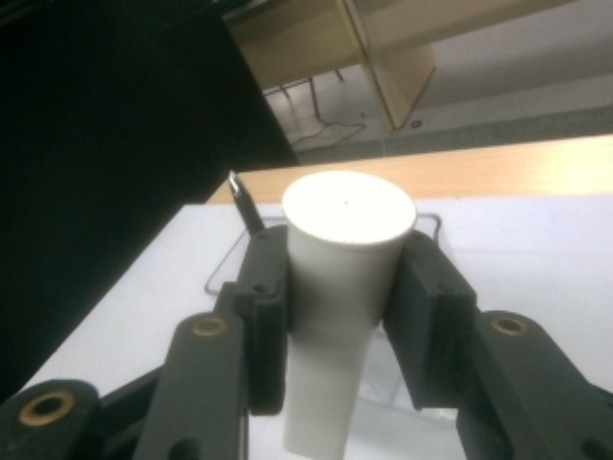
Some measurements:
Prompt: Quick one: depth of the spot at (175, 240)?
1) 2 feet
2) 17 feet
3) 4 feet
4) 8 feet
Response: 1

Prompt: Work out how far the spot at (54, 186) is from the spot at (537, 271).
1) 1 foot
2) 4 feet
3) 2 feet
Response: 2

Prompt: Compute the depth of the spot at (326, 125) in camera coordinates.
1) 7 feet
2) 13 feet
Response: 1

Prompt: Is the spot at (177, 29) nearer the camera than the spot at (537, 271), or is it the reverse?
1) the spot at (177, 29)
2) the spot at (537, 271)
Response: 2

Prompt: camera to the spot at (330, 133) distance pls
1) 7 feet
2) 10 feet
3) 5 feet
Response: 1

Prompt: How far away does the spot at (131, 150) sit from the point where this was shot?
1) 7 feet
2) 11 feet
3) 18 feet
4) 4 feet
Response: 4

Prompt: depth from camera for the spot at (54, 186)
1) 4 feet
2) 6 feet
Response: 1

